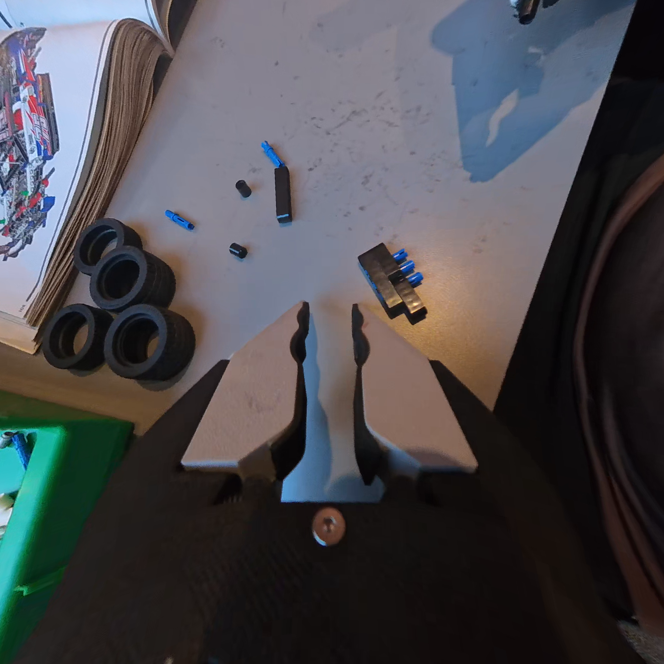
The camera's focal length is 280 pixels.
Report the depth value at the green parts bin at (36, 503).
roughly 11.1 centimeters
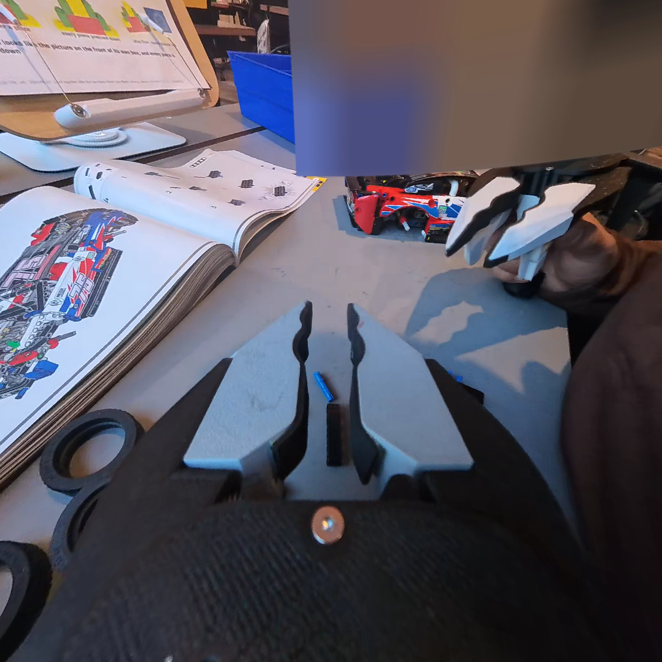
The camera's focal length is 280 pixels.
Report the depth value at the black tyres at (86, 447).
roughly 15.7 centimeters
